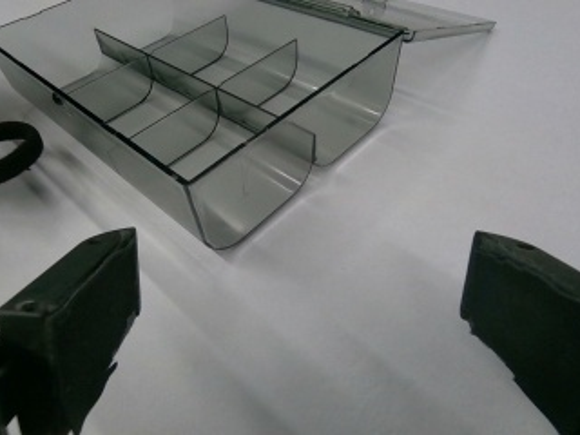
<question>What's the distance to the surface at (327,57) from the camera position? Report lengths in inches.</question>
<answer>About 8.2 inches.</answer>
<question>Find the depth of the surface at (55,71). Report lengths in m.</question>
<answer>About 0.233 metres.</answer>
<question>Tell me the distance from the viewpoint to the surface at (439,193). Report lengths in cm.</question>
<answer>About 17.3 centimetres.</answer>
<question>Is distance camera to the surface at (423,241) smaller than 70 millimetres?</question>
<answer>Nope.</answer>
